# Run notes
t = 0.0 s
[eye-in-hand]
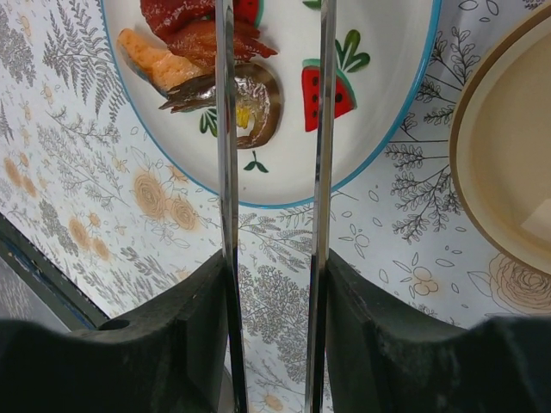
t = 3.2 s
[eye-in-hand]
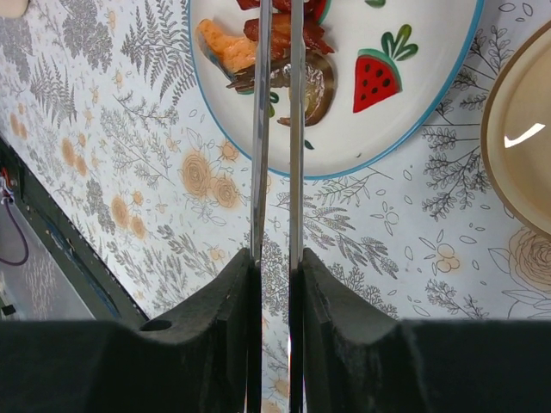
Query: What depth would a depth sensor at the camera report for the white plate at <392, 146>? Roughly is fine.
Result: 202 mm
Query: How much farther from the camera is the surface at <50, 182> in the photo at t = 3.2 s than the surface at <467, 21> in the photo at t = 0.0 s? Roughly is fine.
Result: 457 mm
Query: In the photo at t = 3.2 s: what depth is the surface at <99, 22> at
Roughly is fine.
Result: 406 mm
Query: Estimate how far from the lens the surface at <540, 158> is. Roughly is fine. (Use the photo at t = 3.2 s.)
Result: 170 mm
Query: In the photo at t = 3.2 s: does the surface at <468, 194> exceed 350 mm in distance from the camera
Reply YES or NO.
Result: NO
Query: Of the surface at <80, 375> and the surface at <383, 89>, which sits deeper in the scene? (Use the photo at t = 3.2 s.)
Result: The surface at <383, 89>
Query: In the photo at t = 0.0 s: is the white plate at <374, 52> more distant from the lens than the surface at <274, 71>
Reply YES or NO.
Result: NO
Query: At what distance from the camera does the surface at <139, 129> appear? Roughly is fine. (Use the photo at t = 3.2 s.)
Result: 400 mm
